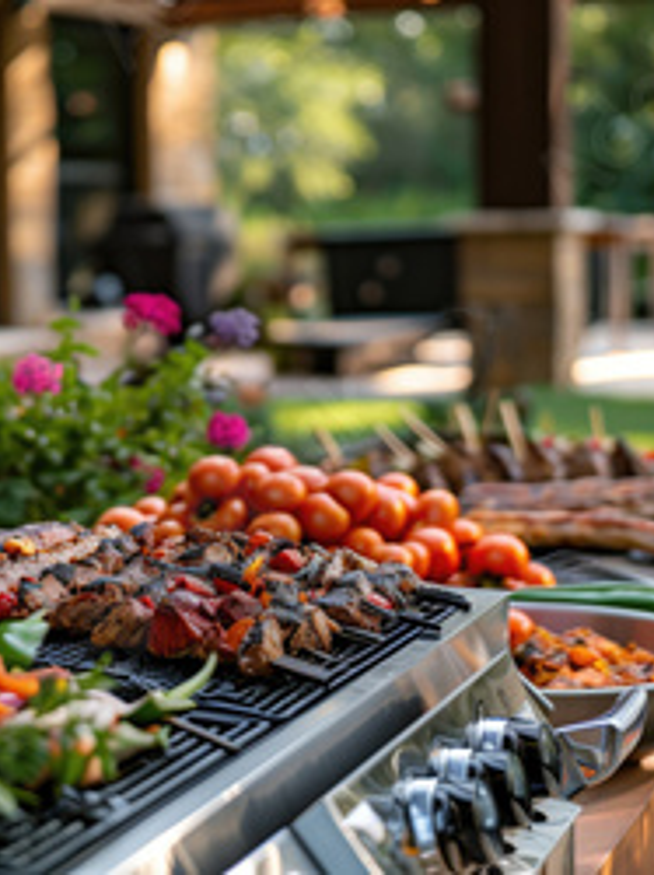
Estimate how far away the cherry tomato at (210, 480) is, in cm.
324.2
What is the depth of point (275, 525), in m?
3.070
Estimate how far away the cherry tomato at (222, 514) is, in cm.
315.2
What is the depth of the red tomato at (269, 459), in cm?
336.0
